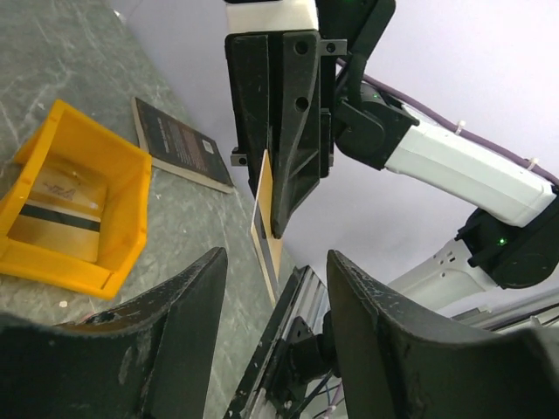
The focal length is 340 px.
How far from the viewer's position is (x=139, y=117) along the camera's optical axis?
1.885ft

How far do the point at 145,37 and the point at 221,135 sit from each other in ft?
0.921

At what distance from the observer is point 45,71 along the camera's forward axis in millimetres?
473

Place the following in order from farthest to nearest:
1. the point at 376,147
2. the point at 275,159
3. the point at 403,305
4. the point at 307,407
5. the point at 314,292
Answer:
the point at 314,292, the point at 307,407, the point at 376,147, the point at 275,159, the point at 403,305

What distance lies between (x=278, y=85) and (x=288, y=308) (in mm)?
534

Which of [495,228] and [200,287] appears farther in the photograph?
[495,228]

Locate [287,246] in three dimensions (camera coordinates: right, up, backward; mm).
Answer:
(23, -86, -841)

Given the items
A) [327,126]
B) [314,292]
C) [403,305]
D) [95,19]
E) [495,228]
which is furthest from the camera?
[314,292]

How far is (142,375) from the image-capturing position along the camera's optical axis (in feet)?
0.213

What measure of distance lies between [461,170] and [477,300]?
1.819 ft

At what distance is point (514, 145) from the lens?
0.638 meters

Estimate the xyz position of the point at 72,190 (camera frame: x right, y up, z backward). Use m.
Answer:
(-0.237, 0.024, -0.391)

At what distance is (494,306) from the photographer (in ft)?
2.457

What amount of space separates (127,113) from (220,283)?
0.536 m

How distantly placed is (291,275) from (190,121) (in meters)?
0.402

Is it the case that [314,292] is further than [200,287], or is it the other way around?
[314,292]

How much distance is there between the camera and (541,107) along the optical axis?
609mm

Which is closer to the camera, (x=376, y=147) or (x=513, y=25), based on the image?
(x=376, y=147)

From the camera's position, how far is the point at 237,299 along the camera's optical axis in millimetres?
556

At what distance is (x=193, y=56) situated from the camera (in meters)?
0.755

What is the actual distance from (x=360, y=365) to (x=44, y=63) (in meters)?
0.580

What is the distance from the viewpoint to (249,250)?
0.664 meters

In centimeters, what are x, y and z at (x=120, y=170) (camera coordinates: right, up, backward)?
(-20.0, 5.2, -42.9)
